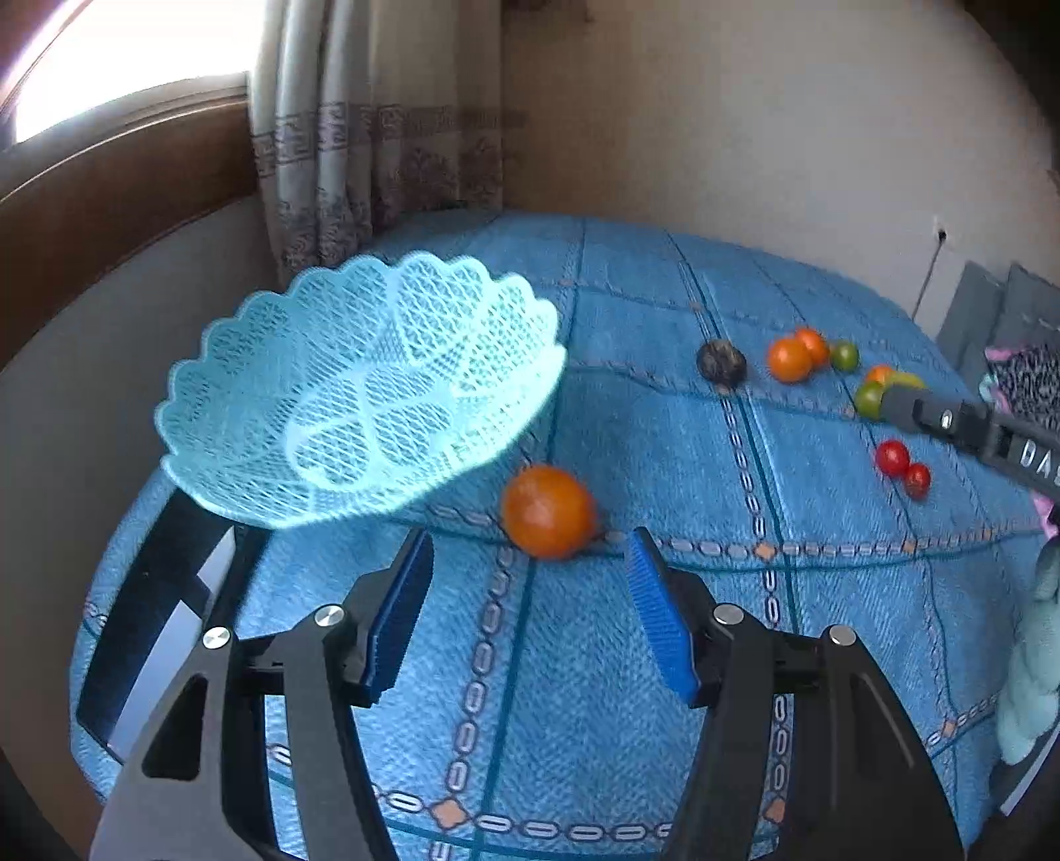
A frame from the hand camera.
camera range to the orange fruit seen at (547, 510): 154 mm
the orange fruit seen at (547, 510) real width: 37 mm
